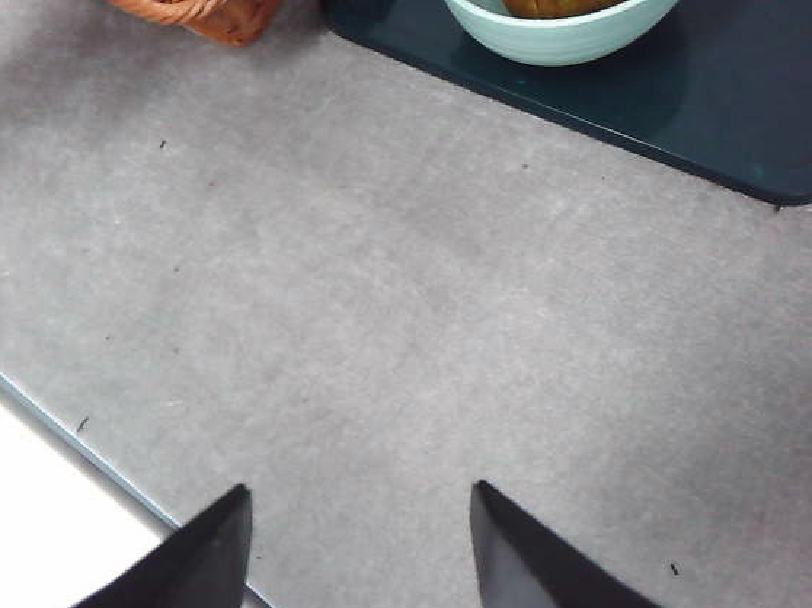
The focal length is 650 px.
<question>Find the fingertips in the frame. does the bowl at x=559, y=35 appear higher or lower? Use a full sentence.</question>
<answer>The bowl at x=559, y=35 is higher in the frame.</answer>
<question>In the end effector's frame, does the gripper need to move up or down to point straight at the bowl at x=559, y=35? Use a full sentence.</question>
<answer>In the tool frame, pointing straight at the bowl at x=559, y=35 requires the gripper to move up.</answer>
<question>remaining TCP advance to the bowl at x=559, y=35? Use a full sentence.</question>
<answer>Along the gripper's pointing direction, the bowl at x=559, y=35 lies ahead of the fingertips by 7.1in.</answer>
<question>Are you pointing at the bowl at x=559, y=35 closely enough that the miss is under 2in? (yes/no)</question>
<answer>no</answer>
